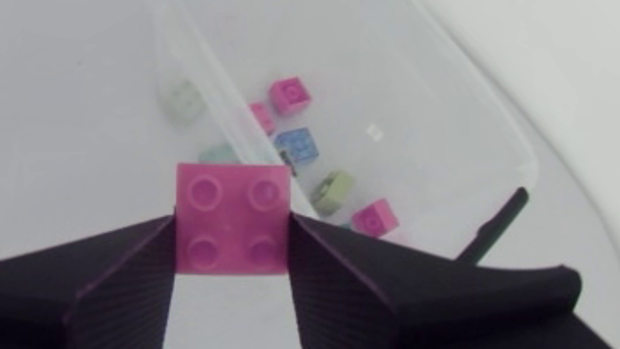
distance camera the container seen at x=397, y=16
31.0 centimeters
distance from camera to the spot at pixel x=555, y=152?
58.4 centimeters
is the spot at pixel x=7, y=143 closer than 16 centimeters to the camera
No
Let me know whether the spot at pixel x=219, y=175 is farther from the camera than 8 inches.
No
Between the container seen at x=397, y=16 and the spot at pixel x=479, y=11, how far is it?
31.9 centimeters
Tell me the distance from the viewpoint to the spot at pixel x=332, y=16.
35.8 centimeters
